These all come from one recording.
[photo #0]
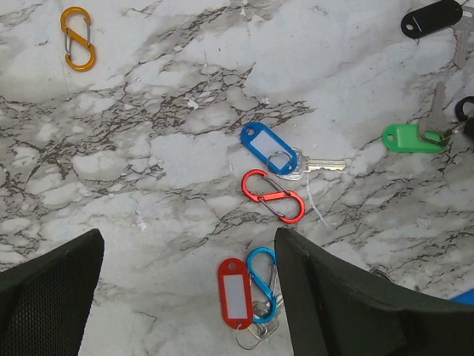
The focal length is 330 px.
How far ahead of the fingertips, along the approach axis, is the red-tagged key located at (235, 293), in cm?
1.4 centimeters
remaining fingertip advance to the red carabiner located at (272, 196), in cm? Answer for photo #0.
7.1 centimeters
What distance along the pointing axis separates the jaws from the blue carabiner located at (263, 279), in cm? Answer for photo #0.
2.4 centimeters
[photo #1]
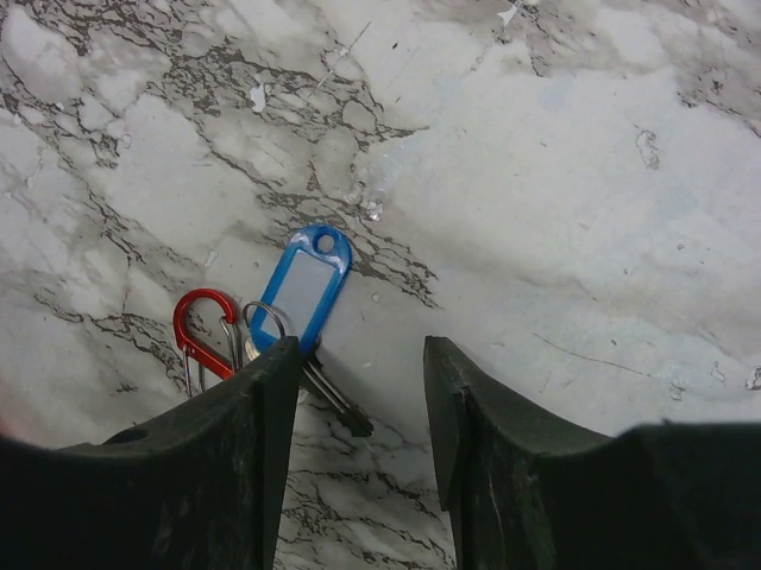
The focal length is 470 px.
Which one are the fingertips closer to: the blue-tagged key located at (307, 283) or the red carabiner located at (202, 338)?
The blue-tagged key
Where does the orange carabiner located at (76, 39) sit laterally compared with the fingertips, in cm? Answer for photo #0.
9.0 centimeters to the left
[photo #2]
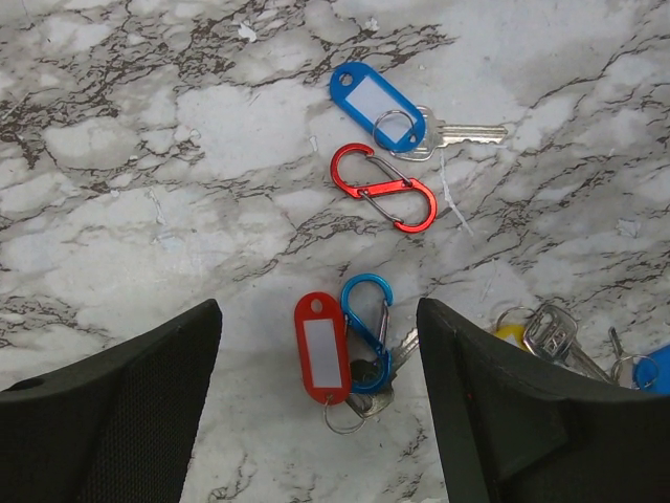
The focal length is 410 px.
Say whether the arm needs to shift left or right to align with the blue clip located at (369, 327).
Right
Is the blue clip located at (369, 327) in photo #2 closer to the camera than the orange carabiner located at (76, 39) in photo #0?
Yes
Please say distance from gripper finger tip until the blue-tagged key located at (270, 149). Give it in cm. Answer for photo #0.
12.4 centimeters
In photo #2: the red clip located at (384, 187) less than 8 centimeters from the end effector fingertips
Yes
